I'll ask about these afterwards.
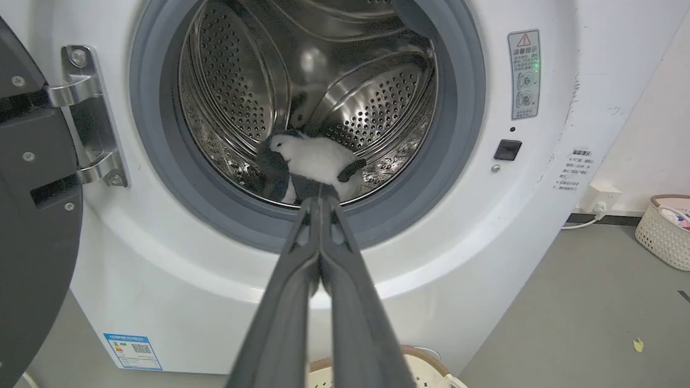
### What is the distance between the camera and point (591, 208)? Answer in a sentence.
It's about 1052 mm away.

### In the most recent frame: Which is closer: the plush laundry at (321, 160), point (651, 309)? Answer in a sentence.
Pretty sure it's the plush laundry at (321, 160).

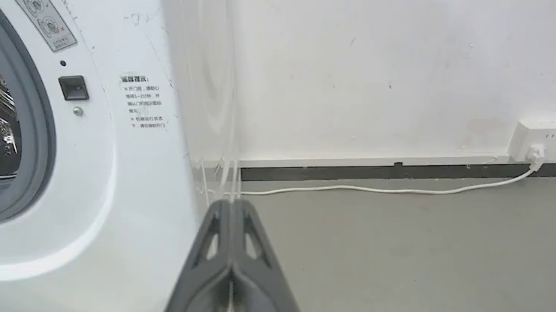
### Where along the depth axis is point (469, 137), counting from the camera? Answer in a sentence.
It's roughly 947 mm from the lens.

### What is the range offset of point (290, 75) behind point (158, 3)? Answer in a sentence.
Depth difference is 591 mm.

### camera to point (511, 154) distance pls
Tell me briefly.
Depth: 966 mm.

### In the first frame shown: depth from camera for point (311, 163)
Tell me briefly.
559 mm.

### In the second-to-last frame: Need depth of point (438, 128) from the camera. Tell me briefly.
About 334 mm.

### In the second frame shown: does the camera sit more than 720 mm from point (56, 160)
Nope.

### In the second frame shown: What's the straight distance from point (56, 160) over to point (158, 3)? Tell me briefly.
About 204 mm apart.

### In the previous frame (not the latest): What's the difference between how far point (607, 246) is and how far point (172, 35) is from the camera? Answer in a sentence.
I'd say 788 mm.

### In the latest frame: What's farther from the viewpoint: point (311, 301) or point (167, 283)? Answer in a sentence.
Point (311, 301) is further.

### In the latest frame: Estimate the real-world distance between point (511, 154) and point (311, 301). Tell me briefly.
~633 mm

